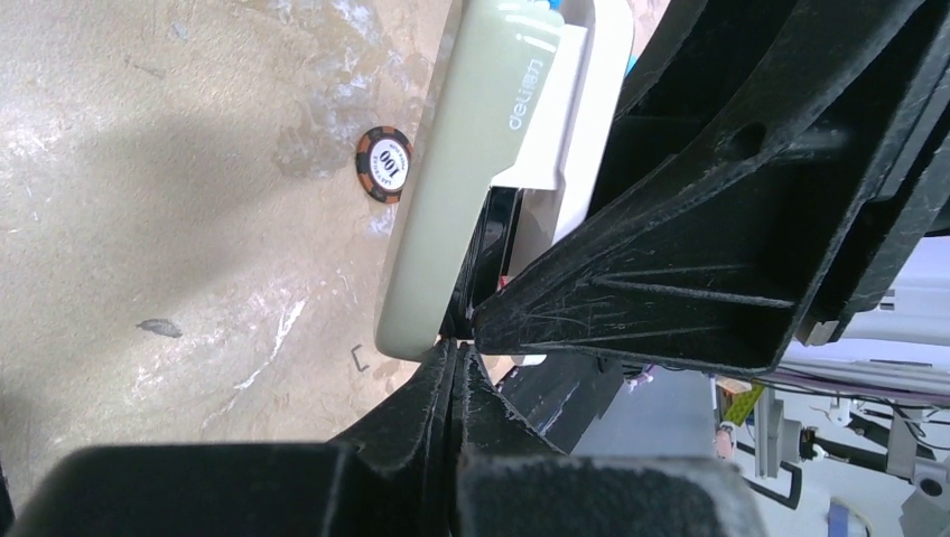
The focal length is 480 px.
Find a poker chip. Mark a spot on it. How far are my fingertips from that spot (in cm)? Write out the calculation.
Where the fingertips would meet: at (456, 351), depth ≈ 14.8 cm
Poker chip: at (384, 150), depth ≈ 24.8 cm
Forward = object depth − fingertip depth = 24.8 − 14.8 = 10.0 cm
Right of the fingertips ≈ -4.2 cm
Down from the fingertips ≈ -8.7 cm
Distance = √(forward² + right² + down²) = √(10.0² + (-4.2)² + (-8.7)²) = 13.9 cm
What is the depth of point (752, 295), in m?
0.12
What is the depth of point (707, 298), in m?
0.12
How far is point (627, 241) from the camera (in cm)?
11.2
